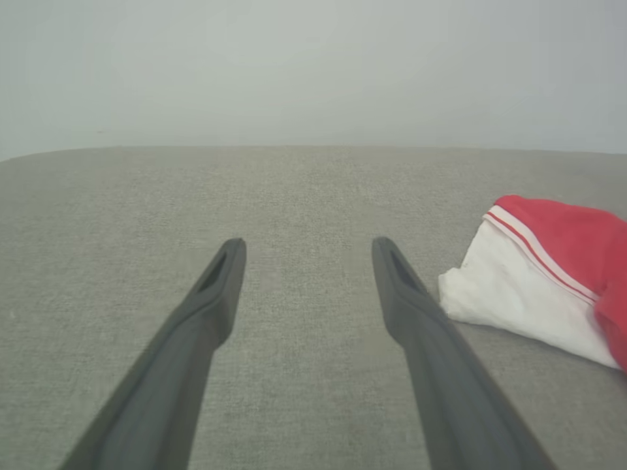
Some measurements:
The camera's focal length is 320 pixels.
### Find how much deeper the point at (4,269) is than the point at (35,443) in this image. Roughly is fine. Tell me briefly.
Around 8 cm, I think.

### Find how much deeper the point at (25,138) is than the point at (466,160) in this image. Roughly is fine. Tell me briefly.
Around 19 cm, I think.

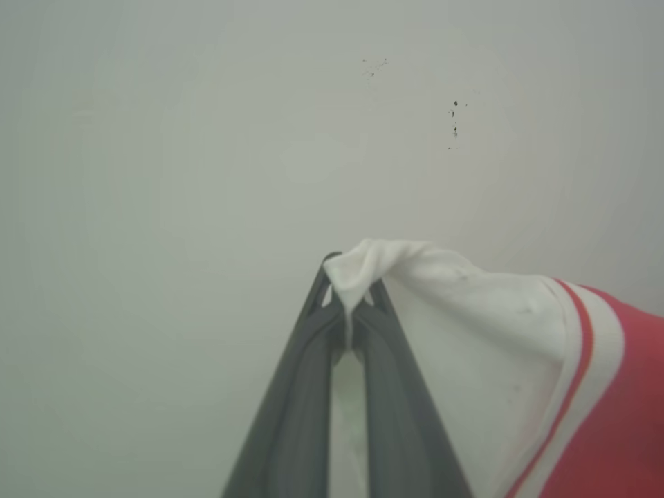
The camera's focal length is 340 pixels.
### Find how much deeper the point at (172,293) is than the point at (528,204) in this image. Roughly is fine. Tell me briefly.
Around 5 cm, I think.

